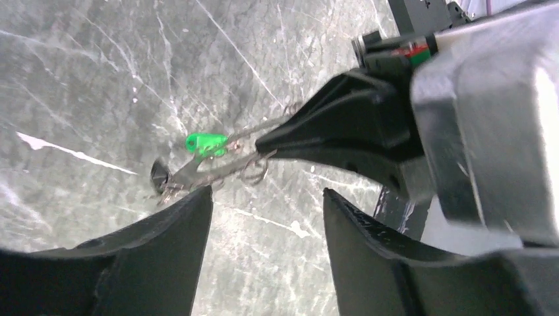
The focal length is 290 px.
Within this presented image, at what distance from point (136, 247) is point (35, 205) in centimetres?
25.4

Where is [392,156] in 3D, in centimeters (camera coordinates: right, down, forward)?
(4.8, -0.1, 12.0)

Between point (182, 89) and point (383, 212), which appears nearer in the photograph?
point (182, 89)

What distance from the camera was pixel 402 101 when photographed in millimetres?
107

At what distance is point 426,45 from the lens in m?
0.102

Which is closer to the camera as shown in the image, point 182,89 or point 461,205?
point 461,205

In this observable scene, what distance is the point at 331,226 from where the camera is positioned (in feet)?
0.413

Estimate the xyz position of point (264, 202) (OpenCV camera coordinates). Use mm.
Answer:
(-18, 53, 354)

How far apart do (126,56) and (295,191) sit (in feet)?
0.801

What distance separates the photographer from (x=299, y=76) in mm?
372

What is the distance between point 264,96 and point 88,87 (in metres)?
0.182

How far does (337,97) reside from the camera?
0.175 m

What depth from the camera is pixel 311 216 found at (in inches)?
15.23

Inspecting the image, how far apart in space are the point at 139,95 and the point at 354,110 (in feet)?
0.796

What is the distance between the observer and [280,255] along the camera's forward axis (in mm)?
367

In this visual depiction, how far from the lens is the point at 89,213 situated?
0.886 ft

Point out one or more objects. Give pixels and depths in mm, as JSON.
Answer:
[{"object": "green key", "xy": [205, 141], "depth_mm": 317}, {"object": "black-headed key", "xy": [158, 176], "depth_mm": 297}]

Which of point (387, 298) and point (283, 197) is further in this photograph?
point (283, 197)
